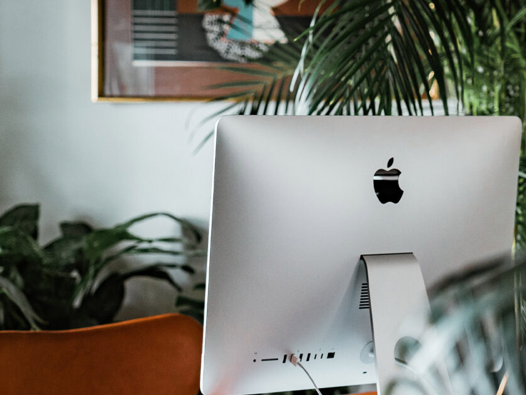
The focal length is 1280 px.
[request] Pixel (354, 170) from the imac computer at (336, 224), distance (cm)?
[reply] approx. 8.6cm
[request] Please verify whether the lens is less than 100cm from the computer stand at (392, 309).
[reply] no
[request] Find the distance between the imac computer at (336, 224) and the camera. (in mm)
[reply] approx. 1891mm
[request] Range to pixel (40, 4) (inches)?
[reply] approx. 139.6in
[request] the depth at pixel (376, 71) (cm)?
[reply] approx. 258.8cm
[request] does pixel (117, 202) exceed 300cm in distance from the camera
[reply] yes
